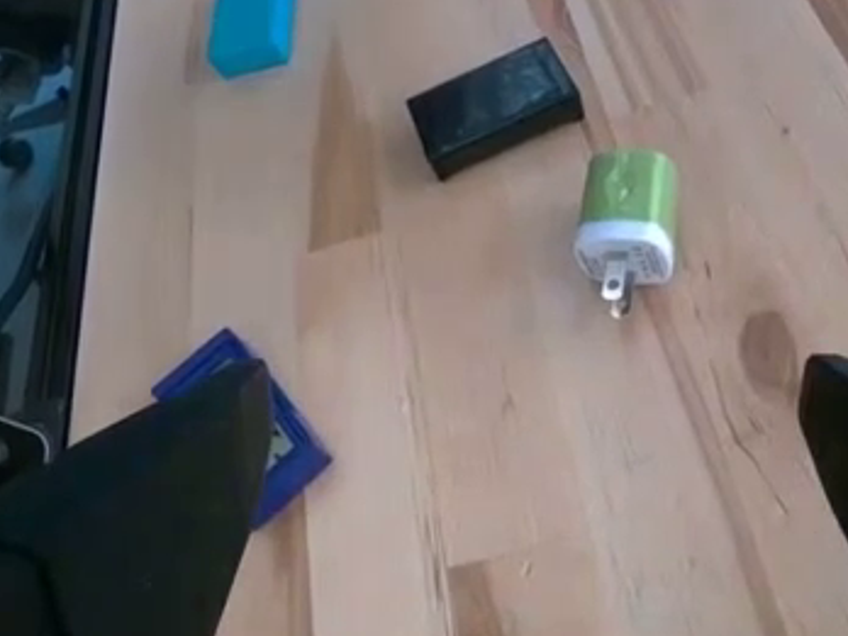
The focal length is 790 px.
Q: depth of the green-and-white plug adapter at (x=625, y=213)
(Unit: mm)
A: about 246 millimetres
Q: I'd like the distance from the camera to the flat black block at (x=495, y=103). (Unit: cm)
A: about 30.2 centimetres
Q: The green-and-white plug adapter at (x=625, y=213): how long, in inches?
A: about 2.1 inches
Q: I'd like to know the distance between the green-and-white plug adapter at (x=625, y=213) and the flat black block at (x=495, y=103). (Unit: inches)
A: about 3.2 inches
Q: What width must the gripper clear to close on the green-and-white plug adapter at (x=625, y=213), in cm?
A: about 3.1 centimetres
